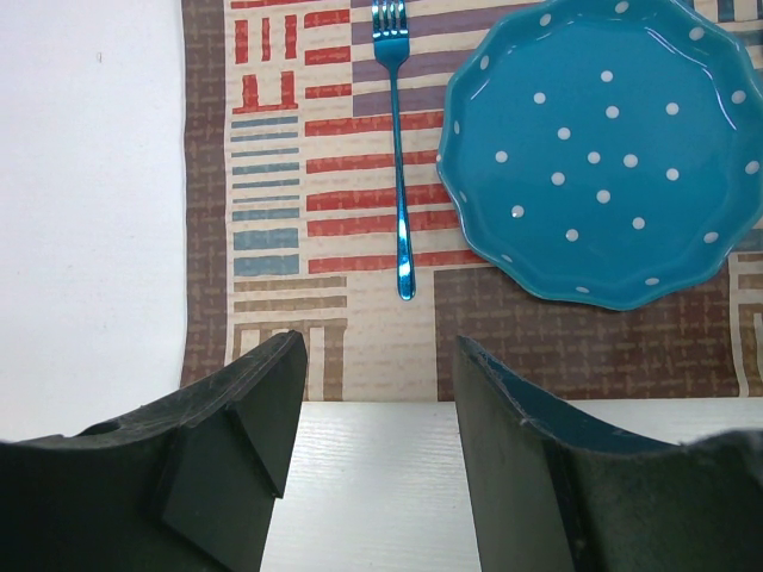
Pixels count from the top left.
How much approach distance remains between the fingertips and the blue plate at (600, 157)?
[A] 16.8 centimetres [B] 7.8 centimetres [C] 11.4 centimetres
A
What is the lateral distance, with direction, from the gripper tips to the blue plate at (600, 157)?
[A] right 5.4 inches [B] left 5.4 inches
A
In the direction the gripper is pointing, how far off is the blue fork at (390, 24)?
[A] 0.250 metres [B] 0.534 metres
A
